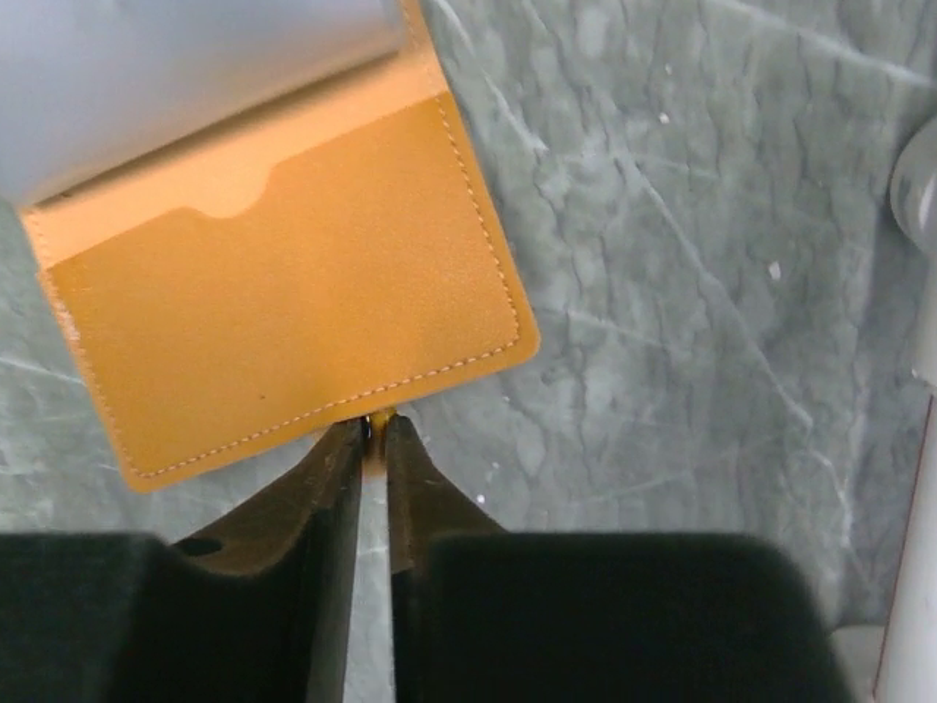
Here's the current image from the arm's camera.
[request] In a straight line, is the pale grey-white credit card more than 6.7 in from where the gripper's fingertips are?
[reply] No
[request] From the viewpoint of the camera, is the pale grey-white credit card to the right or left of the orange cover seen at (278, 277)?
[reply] Left
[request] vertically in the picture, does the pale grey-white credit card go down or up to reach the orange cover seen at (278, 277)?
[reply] Down
